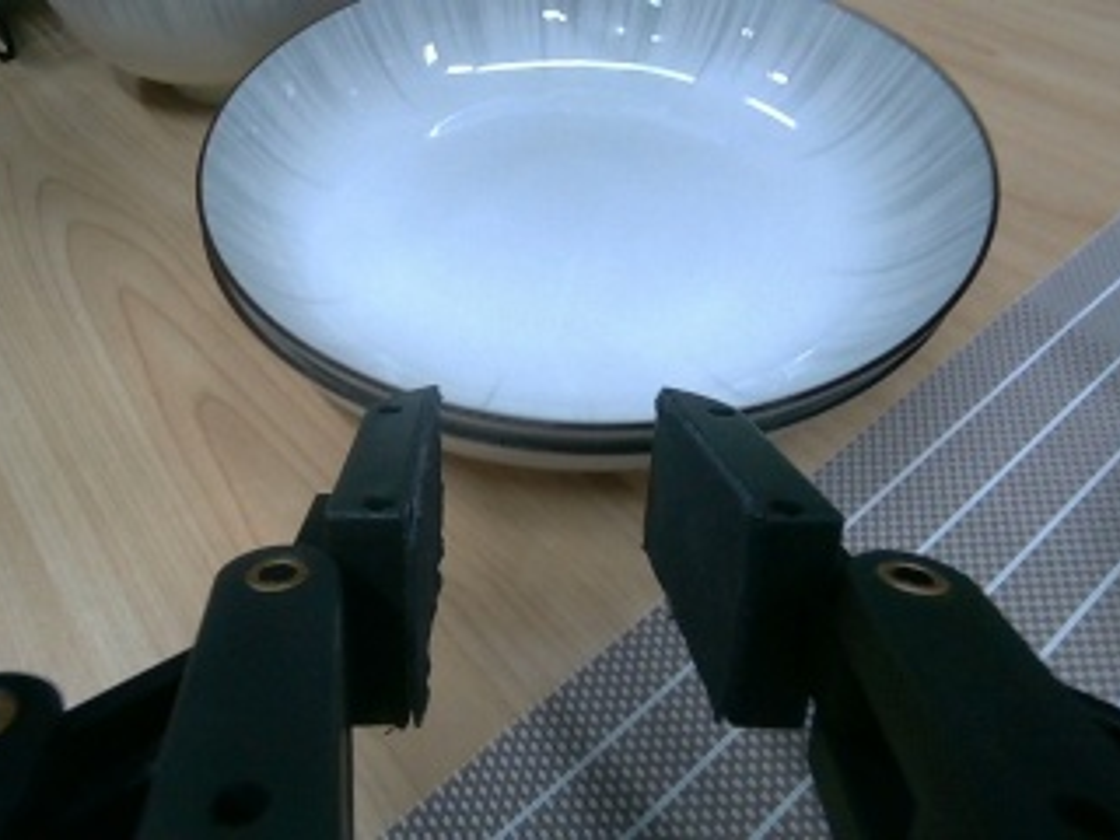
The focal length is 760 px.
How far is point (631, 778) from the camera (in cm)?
12.8
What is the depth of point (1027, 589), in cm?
14.4
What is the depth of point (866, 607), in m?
0.065
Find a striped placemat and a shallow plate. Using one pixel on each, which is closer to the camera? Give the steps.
Striped placemat: at (1030, 470), depth: about 16.0 cm
Shallow plate: at (561, 204), depth: about 20.8 cm
Compare the depths: 16.0 < 20.8
Closer: striped placemat
